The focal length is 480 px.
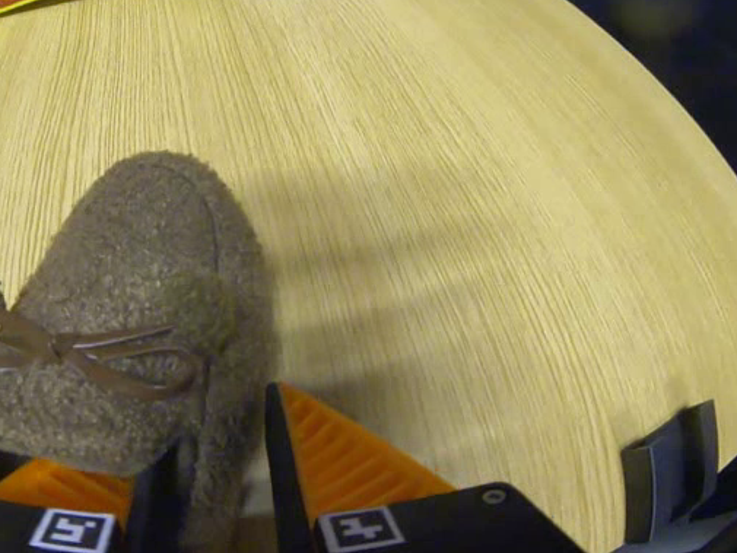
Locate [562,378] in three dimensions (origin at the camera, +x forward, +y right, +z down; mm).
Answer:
(201, 90, 54)

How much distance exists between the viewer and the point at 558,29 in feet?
1.081

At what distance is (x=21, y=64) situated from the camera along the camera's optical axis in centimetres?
23.5

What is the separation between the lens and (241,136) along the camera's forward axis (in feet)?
0.758

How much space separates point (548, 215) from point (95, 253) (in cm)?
21.1

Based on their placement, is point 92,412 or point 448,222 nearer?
point 92,412

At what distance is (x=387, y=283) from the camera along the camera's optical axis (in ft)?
0.680

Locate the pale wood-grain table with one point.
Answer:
(435, 136)

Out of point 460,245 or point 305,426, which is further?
point 460,245

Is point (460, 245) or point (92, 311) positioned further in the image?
point (460, 245)

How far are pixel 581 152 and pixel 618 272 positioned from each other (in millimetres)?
87

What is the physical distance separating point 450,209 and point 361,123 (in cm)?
7.3

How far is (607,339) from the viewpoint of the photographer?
21.3 centimetres

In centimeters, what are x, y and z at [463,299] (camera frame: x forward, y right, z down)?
(21.0, 4.2, 1.3)

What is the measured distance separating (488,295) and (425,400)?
0.196 feet

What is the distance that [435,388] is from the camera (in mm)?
190

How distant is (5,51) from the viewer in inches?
9.40

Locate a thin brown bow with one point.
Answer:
(62,347)

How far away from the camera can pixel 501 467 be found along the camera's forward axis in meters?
0.178
